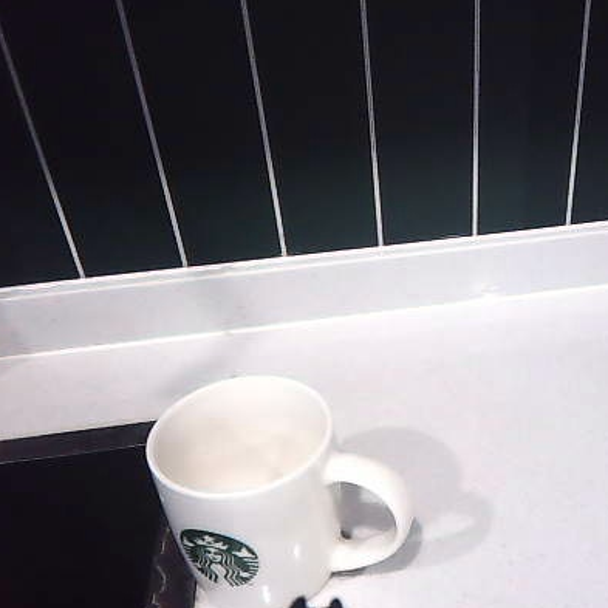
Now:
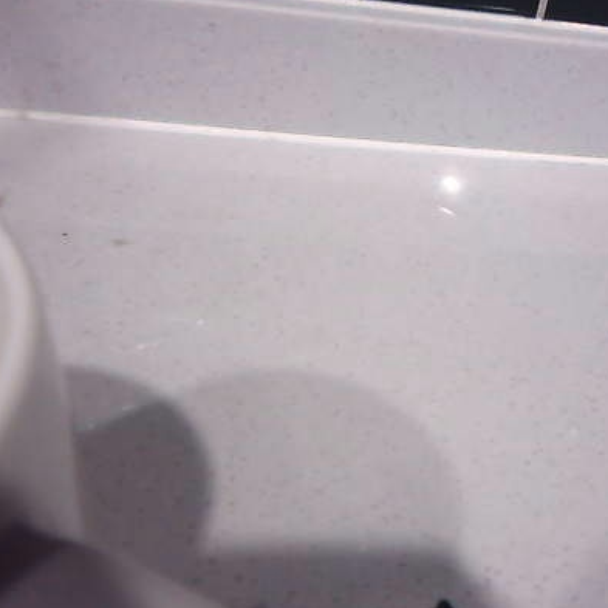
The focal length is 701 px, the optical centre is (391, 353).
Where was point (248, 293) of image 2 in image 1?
[356, 399]
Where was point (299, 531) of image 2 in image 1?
hidden
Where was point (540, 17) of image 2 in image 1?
[475, 235]
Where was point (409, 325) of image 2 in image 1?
[431, 400]
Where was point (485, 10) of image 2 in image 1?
[446, 237]
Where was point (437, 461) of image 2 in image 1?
[449, 454]
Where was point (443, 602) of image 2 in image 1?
hidden
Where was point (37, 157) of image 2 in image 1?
[241, 352]
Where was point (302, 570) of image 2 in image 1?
hidden
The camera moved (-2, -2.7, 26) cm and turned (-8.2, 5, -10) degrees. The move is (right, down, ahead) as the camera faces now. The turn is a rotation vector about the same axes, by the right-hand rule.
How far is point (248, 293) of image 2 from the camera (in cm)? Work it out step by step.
Match in image 1: (356, 399)
Lens distortion: small
With the camera's turn undone = (356, 399) rotated by (8.2, -5, 10) degrees = (296, 287)
Disparity in x = 296 - 248 = 48 px
Pixels from centre = 296 - 391 = -95 px
Depth = (focal length · move right - pixels from centre · move ahead) / disparity = (701 · (-2) - (-95) · 26) / 48 = (-1402 - (-2470)) / 48 = 1068 / 48 = 22.2 cm
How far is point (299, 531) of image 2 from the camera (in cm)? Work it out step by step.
Match in image 1: hidden, so can't triangulate
Estimated depth ≈ 16.6 cm
